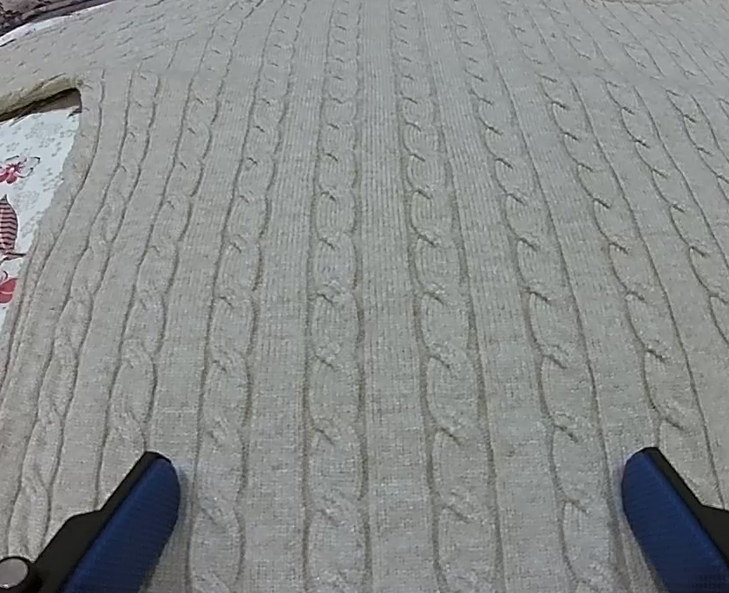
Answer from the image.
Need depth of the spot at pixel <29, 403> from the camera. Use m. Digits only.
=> 0.123
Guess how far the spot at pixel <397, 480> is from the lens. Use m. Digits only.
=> 0.110
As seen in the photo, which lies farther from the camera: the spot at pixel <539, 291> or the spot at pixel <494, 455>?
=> spot at pixel <539, 291>
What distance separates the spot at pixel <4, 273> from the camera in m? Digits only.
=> 0.158
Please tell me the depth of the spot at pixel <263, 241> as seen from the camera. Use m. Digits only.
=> 0.152
